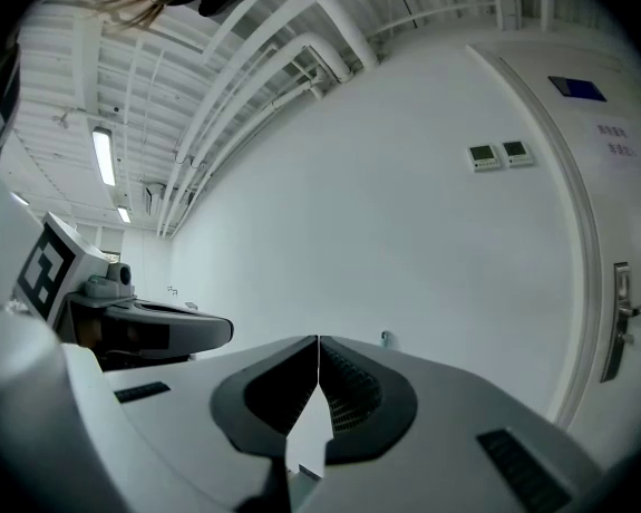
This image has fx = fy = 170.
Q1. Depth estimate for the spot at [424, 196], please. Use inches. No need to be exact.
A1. The camera is 17 inches from the spot at [424, 196].

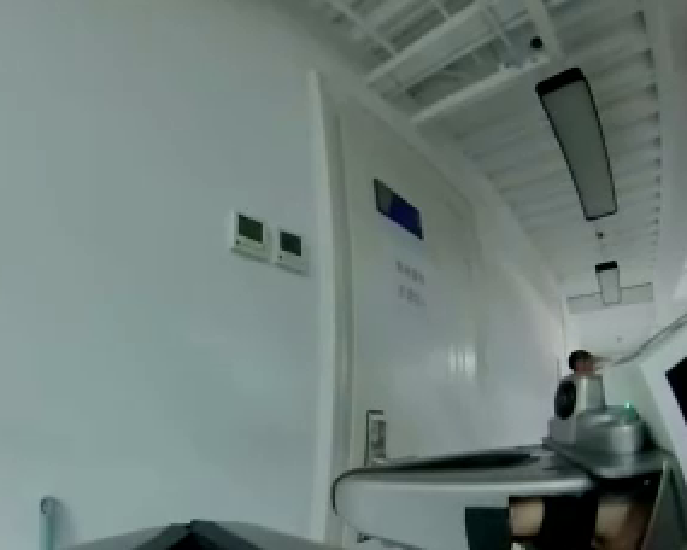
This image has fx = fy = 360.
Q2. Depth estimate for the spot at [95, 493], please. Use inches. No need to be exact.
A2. The camera is 14 inches from the spot at [95, 493].

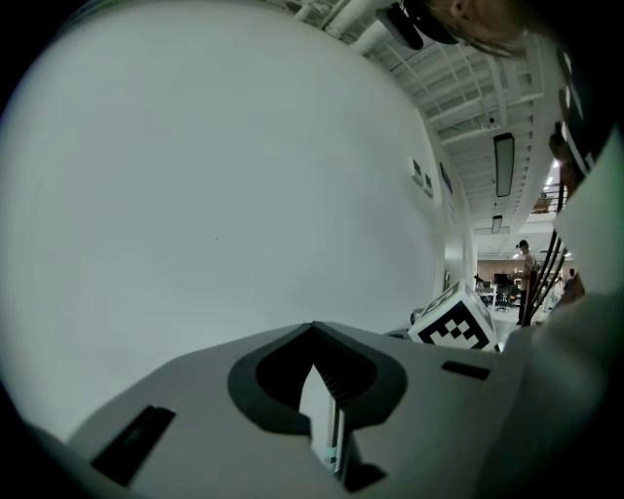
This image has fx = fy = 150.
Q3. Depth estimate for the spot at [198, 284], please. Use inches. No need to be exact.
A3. The camera is 5 inches from the spot at [198, 284].

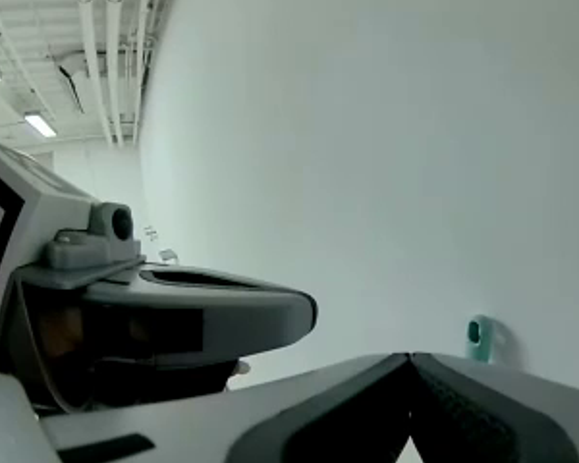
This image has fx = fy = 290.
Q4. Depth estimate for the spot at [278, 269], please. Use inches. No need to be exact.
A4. The camera is 23 inches from the spot at [278, 269].

